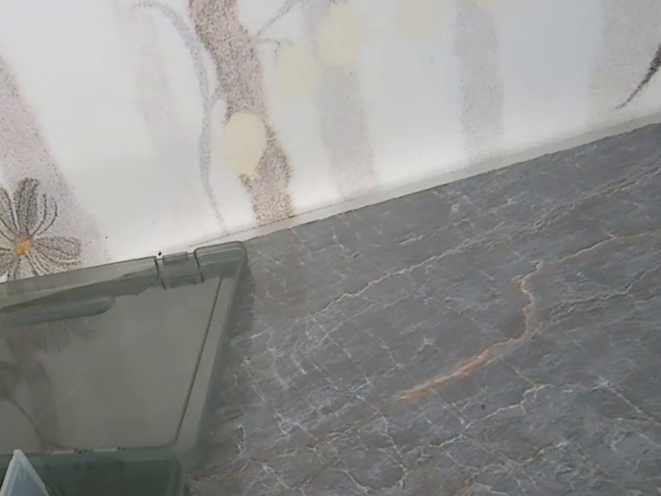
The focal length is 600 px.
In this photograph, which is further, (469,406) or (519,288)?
(519,288)

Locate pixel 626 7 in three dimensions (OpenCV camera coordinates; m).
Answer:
(0.184, -0.146, 0.499)

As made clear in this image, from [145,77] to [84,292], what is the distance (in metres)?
0.156

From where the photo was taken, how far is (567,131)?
53.1 centimetres

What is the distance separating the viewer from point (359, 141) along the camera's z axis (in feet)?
1.640

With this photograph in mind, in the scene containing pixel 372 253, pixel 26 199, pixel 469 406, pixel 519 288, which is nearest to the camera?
pixel 469 406

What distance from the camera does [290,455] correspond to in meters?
0.302

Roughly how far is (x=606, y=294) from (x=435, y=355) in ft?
0.295

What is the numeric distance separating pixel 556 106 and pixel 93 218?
0.357m

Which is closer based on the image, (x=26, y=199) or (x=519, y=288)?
(x=519, y=288)

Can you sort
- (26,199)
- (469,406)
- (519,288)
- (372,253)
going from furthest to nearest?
1. (26,199)
2. (372,253)
3. (519,288)
4. (469,406)

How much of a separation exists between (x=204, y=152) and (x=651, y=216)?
283mm

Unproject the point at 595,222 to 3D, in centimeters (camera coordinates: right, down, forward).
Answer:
(14.5, -1.0, 41.4)

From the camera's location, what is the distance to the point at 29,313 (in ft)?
1.385

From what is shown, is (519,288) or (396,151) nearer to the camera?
(519,288)

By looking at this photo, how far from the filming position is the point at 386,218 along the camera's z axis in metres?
0.454

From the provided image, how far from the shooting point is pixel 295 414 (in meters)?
0.323

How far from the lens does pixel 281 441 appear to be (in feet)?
1.015

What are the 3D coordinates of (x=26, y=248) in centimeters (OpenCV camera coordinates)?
(-26.0, -0.3, 47.9)

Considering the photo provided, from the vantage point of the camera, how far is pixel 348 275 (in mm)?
410

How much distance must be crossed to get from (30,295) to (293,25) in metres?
0.270

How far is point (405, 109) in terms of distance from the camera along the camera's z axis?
49.6cm

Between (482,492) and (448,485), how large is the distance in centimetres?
1.3
